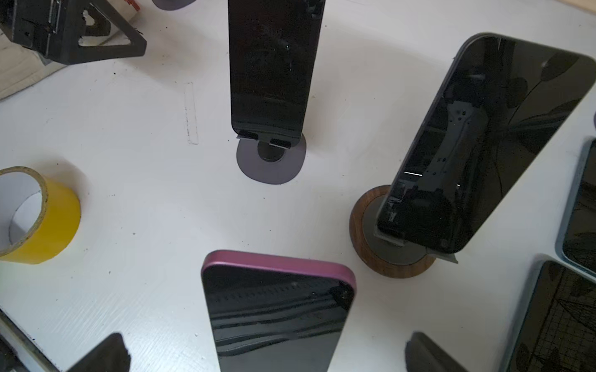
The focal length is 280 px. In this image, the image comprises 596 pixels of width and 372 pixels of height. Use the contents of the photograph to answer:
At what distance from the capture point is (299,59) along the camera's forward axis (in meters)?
0.225

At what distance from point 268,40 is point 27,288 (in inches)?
13.45

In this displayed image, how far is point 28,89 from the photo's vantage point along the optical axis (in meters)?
0.346

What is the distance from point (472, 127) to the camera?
0.196 metres

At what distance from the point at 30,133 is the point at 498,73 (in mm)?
484

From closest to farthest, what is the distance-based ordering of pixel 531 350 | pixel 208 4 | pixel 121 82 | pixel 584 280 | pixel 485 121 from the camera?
pixel 485 121 < pixel 531 350 < pixel 584 280 < pixel 121 82 < pixel 208 4

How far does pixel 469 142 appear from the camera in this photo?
0.658 feet

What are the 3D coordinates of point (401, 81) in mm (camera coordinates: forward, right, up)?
(381, 131, 126)

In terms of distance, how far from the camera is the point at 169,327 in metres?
0.267

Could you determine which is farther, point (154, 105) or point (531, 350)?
point (154, 105)

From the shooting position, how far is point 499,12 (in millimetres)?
430

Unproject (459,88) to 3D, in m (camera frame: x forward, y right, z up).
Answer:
(0.185, 0.097, 0.056)

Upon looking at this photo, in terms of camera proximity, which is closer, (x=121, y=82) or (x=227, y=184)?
(x=227, y=184)

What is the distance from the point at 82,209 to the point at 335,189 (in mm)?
294

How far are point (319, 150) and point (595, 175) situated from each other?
298 mm

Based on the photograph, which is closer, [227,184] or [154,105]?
[227,184]

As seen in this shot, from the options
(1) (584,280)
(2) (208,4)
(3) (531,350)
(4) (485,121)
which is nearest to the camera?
(4) (485,121)

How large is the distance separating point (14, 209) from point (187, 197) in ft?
0.668

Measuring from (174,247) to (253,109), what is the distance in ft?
0.536

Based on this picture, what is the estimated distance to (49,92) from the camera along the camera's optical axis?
34.7 centimetres

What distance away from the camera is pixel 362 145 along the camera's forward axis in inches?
13.59

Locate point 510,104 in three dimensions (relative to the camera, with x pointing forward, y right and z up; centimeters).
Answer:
(18.6, 12.7, 4.6)

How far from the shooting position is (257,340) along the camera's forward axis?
0.520 feet
